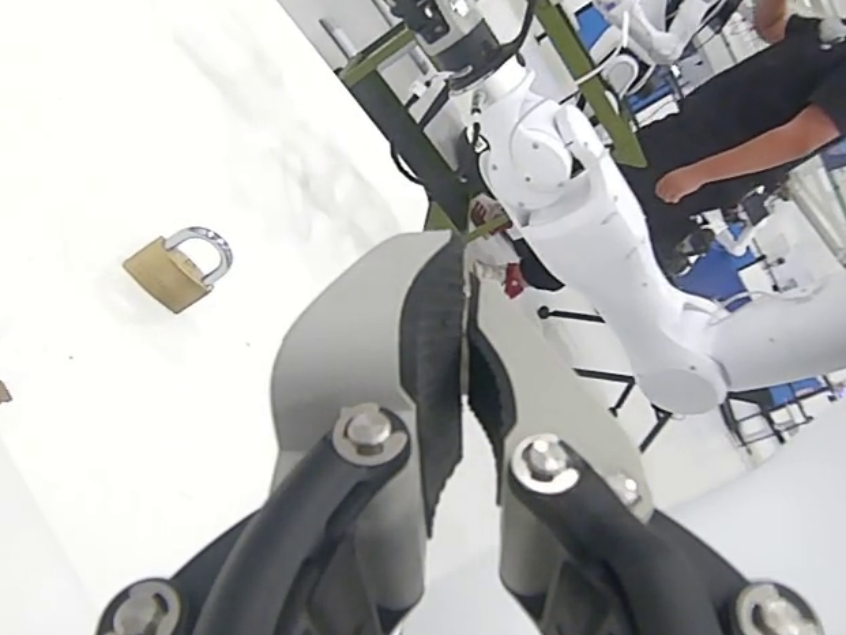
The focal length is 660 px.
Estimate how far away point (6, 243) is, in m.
0.333
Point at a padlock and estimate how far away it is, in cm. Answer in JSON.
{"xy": [161, 266], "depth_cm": 39.2}
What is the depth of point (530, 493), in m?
0.080
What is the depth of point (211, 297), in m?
0.445
